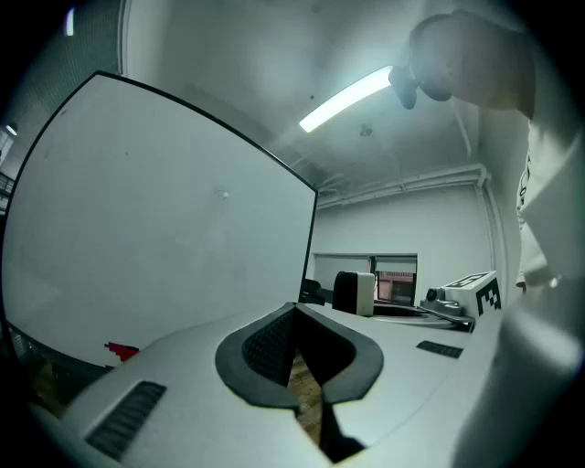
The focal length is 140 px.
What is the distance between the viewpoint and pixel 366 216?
2.42 m

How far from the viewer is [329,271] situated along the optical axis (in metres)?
2.80

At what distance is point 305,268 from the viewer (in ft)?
2.17

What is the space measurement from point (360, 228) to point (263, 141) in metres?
2.44

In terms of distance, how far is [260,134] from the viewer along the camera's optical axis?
2.13 meters

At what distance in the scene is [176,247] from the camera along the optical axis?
30.9 cm

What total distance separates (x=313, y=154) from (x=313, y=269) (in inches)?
93.02

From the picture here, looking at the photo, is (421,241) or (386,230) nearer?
(421,241)

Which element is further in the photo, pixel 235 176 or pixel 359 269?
pixel 359 269

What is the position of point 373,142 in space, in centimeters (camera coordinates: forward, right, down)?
(149.6, 107.4, -123.5)

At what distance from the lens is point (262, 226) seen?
1.670 ft

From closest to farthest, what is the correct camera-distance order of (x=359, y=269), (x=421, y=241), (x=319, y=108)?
(x=319, y=108) < (x=421, y=241) < (x=359, y=269)

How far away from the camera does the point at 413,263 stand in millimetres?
1728

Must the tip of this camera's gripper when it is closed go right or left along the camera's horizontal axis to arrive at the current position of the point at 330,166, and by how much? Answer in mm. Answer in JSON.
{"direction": "right", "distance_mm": 633}

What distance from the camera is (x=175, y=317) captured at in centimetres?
27.9

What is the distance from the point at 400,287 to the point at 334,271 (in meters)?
1.28

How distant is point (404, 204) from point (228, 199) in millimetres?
2602

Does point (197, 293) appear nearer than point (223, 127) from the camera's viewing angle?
Yes

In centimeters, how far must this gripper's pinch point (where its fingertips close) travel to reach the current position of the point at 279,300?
48.7

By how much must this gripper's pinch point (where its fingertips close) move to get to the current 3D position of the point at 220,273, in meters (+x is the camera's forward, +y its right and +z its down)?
(0.279, -0.232, 0.070)

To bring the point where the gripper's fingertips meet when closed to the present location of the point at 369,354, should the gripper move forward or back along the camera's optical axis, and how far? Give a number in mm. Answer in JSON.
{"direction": "back", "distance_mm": 58}

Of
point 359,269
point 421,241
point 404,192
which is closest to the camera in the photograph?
point 421,241

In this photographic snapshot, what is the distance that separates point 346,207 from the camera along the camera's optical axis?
278.9 centimetres

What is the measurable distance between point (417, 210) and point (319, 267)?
219.3cm

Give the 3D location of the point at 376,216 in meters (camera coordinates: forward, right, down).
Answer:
(2.284, 1.510, -0.326)

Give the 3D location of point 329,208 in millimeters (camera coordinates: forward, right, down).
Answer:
(3127, 846, -588)

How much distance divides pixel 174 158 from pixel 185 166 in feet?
0.14
